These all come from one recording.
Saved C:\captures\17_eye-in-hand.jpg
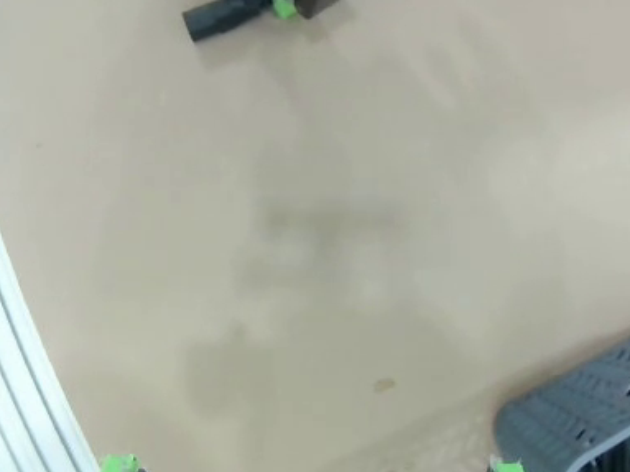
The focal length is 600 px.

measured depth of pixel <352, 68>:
36 cm
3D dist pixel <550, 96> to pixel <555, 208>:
7 cm
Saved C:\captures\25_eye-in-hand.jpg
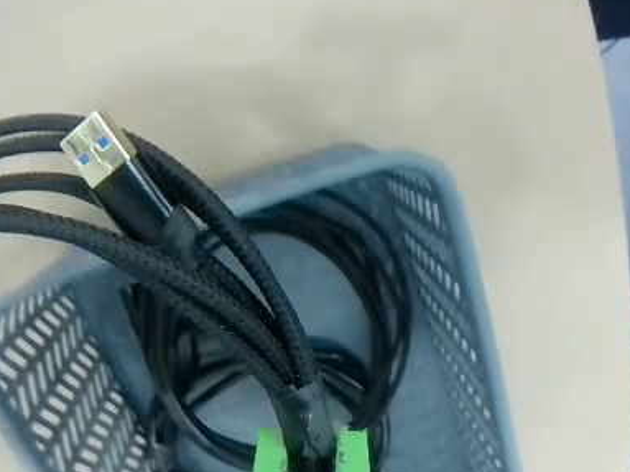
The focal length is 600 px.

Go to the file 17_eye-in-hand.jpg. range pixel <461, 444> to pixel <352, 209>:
16 cm
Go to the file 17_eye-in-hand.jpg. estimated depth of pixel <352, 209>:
36 cm
